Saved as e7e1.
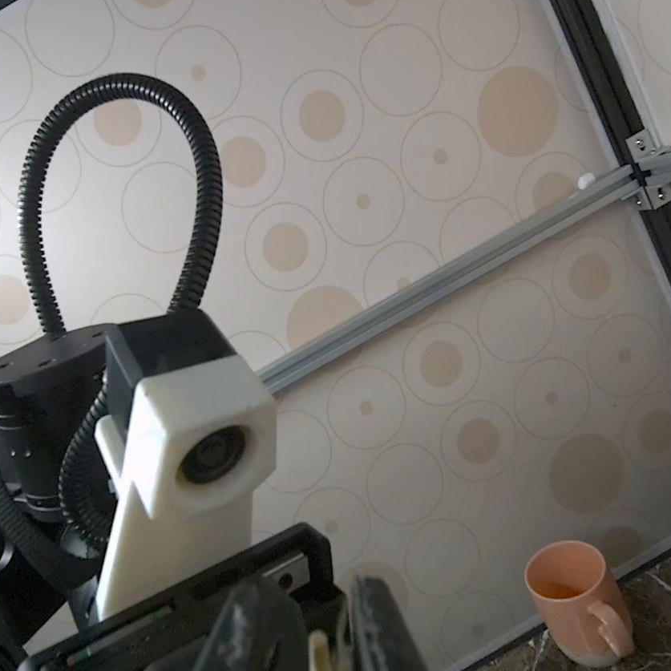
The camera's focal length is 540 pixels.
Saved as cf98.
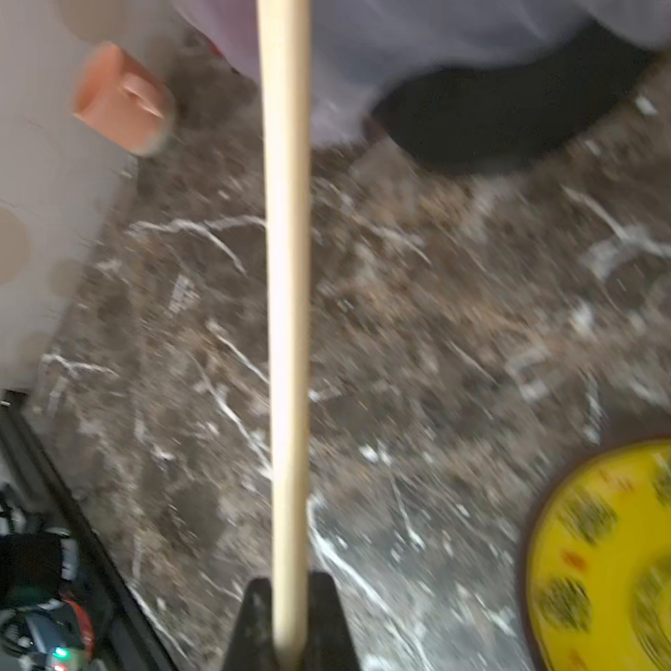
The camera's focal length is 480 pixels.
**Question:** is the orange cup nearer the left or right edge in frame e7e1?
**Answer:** Right.

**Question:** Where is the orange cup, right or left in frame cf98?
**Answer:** Left.

